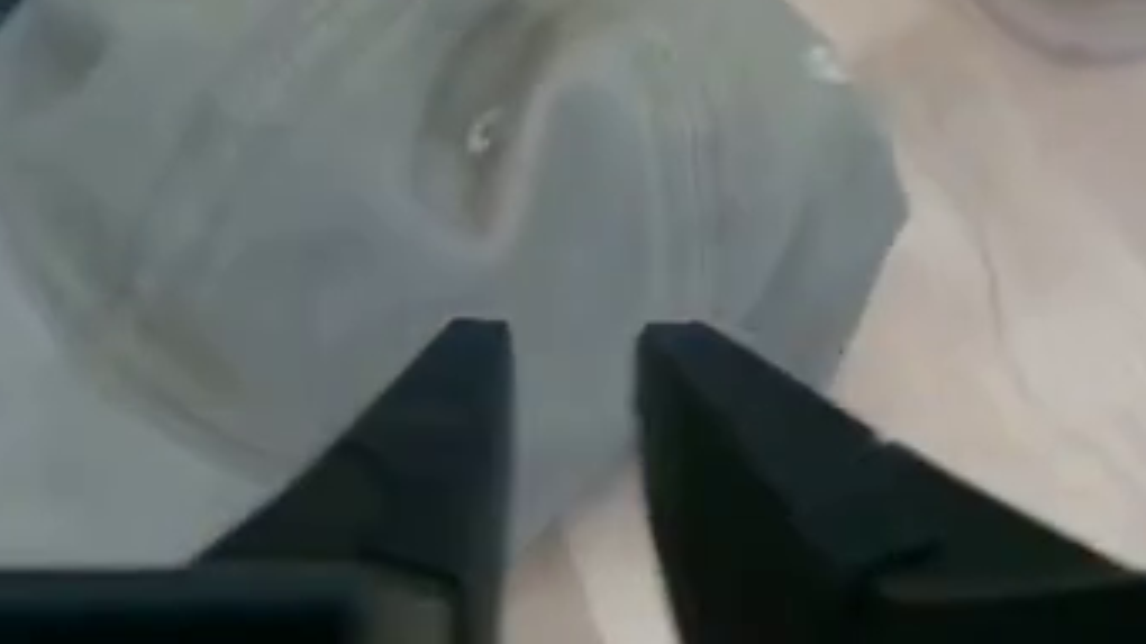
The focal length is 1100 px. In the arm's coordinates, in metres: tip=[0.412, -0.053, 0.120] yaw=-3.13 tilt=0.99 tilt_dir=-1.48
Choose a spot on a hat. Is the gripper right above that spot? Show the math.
Hat: pixel (375, 99)
Spot straight below the gripper: (597, 635)
Gap right in the image: about -0.029 m
Gap up in the image: about 0.061 m
Image right, in the arm's axes = (cos(yaw), sin(yaw)) = (cos(-3.13), sin(-3.13)) = (-1.000, -0.012)
Image up, in the arm's axes = (-sin(yaw), cos(yaw)) = (0.012, -1.000)
Move = gap right * image right + gap up * image up = -0.029 * (-1.000, -0.012) + 0.061 * (0.012, -1.000) = (0.030, -0.061) m
Goal = tip + move = (0.412, -0.053) + (0.030, -0.061) = (0.442, -0.114) m
Length of the move = sqrt(0.030^2 + (-0.061)^2) = 0.068 m
Lined up (within 0.02 m)? 0.068 >= 0.02, so no
